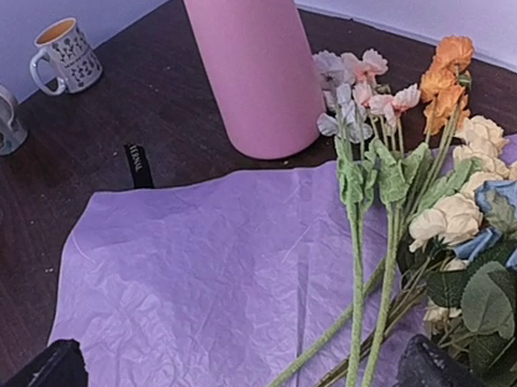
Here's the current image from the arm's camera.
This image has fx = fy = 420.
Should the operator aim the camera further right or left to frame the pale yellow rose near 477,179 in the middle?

Right.

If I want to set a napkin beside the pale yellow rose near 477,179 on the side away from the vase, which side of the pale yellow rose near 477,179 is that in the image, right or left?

Right.

